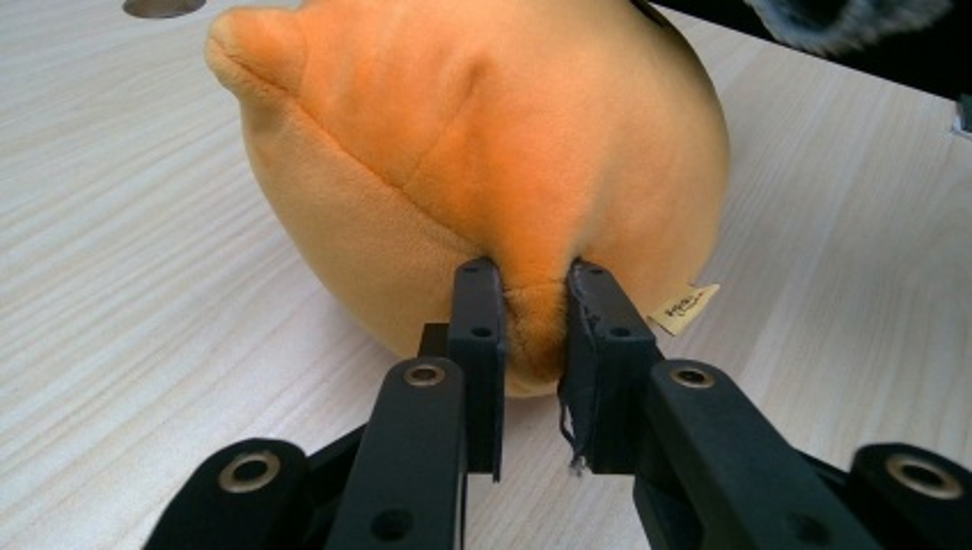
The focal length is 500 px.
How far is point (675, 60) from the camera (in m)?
0.129
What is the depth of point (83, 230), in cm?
19.3
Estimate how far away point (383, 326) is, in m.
0.121
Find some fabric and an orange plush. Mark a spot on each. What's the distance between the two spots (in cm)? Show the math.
Fabric: at (532, 319), depth: about 9.5 cm
Orange plush: at (482, 147), depth: about 10.6 cm
Offset in the image plane: about 3.7 cm
Depth offset = 10.6 - 9.5 = 1.1 cm
Straight-line distance = sqrt(offset in the image plane^2 + depth offset^2) = sqrt(3.7^2 + 1.1^2) = 3.9 cm
